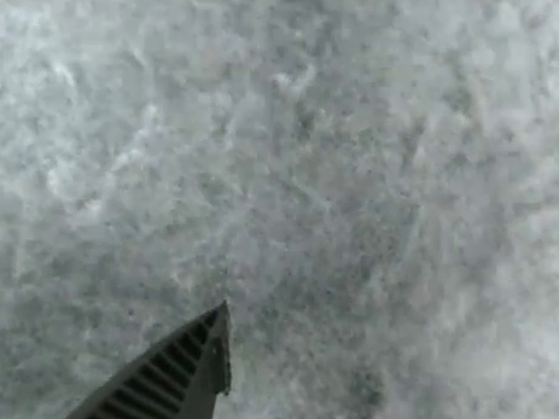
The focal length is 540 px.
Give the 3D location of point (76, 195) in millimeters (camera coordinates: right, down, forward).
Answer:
(-50, -4, 132)

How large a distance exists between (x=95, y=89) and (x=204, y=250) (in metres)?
0.05

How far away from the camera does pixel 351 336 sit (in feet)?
0.46

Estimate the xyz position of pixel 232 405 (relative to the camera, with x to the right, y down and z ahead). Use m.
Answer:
(-0.012, 0.049, 0.134)

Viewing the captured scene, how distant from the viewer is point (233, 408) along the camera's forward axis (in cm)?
13.4

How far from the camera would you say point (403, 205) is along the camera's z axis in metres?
0.15

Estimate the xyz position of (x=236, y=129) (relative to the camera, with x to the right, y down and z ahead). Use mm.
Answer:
(-11, -21, 142)

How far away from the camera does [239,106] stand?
0.14m

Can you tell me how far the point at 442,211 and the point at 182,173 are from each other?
7.0 cm

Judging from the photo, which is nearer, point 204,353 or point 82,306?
point 204,353

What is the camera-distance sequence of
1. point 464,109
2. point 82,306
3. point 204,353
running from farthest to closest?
point 464,109
point 82,306
point 204,353

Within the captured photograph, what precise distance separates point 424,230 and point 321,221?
2.8 centimetres

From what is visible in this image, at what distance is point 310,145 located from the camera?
0.14 m

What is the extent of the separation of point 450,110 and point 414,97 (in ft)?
0.04

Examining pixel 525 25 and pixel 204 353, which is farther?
pixel 525 25

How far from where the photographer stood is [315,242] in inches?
5.61

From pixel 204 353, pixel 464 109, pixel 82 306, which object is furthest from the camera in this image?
pixel 464 109

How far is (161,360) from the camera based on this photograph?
0.10 metres

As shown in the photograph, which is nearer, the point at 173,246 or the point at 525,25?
the point at 173,246

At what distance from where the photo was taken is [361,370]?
141 mm

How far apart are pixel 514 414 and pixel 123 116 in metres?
0.13

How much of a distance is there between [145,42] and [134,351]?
0.254ft

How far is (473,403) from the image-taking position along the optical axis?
0.478 ft
